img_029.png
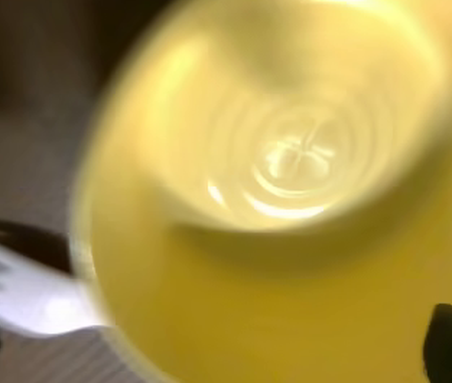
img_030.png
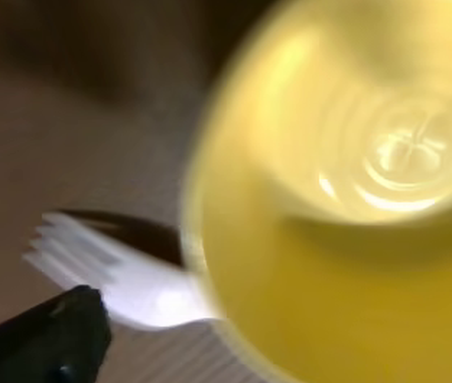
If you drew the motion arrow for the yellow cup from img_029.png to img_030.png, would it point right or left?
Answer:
Right.
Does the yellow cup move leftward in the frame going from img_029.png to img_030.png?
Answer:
No.
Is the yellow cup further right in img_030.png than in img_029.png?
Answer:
Yes.
